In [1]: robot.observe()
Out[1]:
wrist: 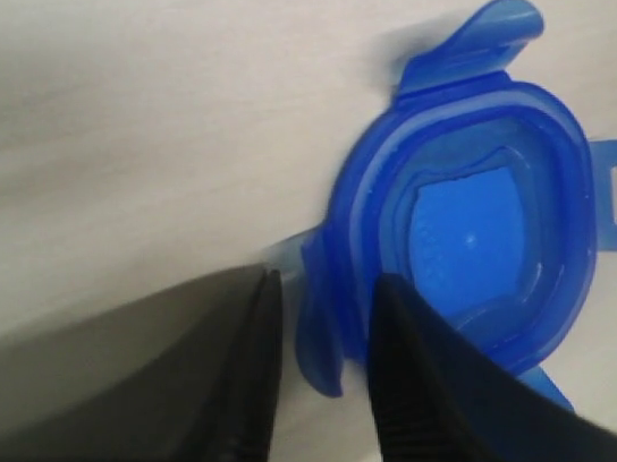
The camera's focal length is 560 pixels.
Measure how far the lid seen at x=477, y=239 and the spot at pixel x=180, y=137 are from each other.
About 0.074 m
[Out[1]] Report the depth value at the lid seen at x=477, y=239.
About 0.135 m
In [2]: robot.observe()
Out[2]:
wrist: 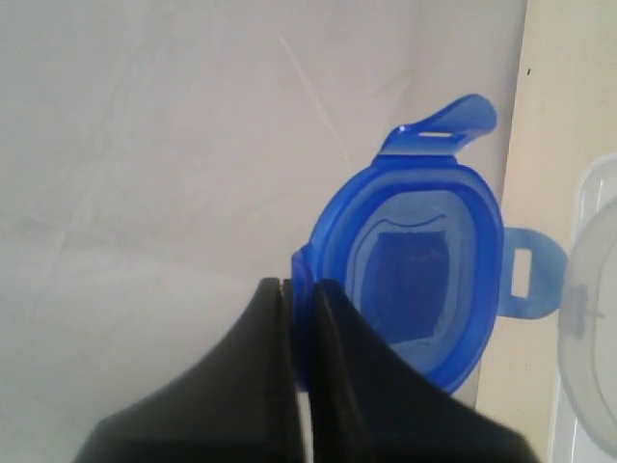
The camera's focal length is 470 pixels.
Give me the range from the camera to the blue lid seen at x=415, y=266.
About 0.166 m
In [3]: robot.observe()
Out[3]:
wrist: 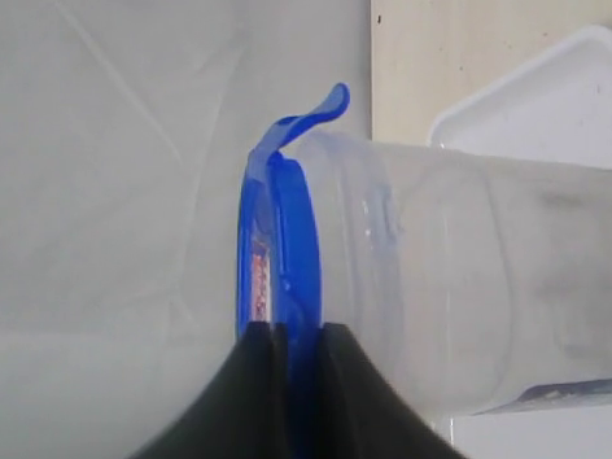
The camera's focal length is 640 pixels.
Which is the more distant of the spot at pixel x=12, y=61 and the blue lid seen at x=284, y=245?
The spot at pixel x=12, y=61
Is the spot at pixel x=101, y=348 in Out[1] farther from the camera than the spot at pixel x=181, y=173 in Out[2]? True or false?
False
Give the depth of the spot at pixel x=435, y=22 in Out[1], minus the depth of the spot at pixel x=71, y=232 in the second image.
-0.336 m
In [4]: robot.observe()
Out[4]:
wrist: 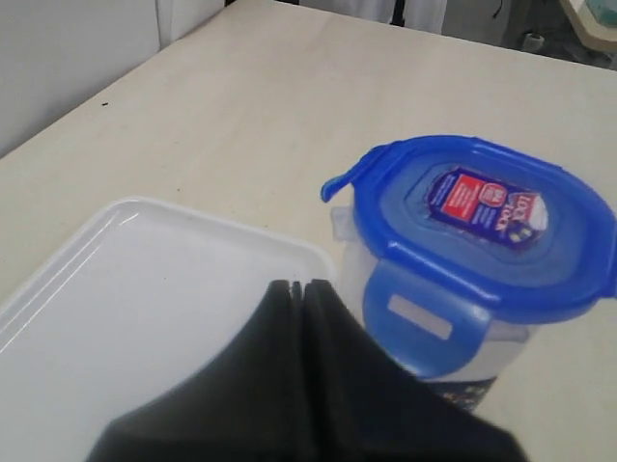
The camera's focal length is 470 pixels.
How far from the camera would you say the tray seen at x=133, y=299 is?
About 0.332 m
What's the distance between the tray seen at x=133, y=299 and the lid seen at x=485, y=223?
About 0.259 m
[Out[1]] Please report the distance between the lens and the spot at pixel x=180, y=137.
About 0.109 m
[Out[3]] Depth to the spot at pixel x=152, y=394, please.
About 0.527 m
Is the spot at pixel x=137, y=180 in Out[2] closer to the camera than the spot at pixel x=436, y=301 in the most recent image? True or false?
False
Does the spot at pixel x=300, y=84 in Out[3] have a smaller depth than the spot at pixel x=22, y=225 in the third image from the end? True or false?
False
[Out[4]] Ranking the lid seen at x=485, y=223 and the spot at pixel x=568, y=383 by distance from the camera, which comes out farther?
The spot at pixel x=568, y=383
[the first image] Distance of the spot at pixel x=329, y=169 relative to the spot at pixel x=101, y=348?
About 0.058 m
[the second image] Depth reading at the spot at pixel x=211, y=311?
About 0.478 m
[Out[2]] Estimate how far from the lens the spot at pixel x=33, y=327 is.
About 0.447 m
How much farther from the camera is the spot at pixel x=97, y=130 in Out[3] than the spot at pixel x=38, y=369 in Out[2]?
0.093 m
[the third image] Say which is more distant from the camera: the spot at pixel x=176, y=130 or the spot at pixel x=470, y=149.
The spot at pixel x=176, y=130
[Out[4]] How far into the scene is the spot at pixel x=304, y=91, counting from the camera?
About 0.577 m
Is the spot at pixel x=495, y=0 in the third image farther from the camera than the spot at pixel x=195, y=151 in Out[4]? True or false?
False
